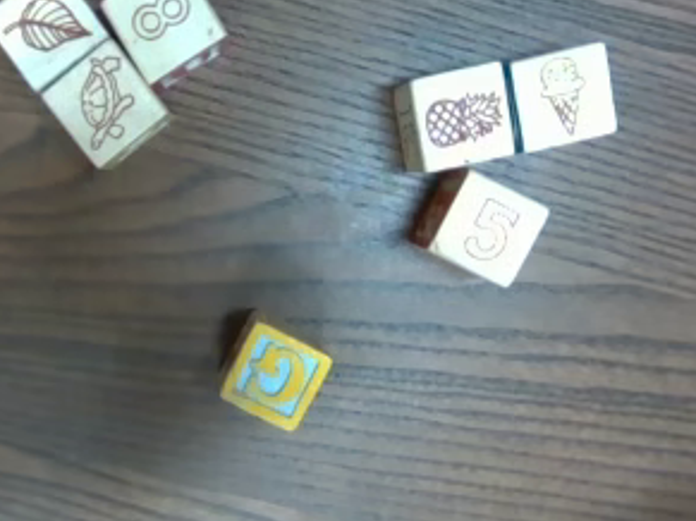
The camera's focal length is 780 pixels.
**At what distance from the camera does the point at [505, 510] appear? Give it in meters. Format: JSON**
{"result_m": 0.313}

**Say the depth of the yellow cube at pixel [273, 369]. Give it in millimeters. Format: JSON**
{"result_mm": 263}

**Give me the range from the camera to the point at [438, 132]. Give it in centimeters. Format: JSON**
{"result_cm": 26.3}

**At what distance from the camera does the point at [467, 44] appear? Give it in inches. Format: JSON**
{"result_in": 11.5}

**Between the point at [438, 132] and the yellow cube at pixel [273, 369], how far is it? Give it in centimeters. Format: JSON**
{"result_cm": 9.4}

